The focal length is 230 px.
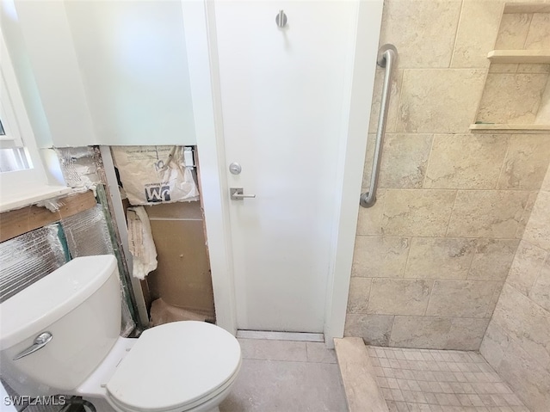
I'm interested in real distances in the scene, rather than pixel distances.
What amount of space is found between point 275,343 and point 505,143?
1569 mm

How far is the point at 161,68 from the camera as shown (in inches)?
41.1

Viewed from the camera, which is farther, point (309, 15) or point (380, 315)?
point (380, 315)

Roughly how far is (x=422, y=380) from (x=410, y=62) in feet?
4.97

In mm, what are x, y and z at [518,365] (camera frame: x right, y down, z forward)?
(1173, 766, 1119)

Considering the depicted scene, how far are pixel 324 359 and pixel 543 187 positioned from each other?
137cm

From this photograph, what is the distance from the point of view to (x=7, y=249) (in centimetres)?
83

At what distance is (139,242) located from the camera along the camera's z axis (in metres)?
1.34

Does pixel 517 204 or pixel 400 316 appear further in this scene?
pixel 400 316

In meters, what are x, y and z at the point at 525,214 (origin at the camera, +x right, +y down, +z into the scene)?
(1.16, 0.04, 1.08)

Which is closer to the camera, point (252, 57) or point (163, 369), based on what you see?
point (163, 369)

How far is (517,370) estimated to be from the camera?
3.69 ft

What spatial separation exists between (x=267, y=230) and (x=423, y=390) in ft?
3.68

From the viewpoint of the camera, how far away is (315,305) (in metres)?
1.47

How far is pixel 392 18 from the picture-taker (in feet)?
2.88

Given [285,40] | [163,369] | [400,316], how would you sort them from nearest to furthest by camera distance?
[163,369] → [285,40] → [400,316]

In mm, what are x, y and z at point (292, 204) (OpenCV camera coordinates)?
(95, -9, 1276)

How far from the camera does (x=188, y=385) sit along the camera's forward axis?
82cm

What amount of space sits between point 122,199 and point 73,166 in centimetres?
27

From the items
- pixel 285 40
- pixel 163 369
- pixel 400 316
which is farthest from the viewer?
pixel 400 316

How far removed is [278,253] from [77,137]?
3.75 feet

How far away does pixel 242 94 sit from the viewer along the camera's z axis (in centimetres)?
112

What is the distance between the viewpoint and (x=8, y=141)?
0.92 m
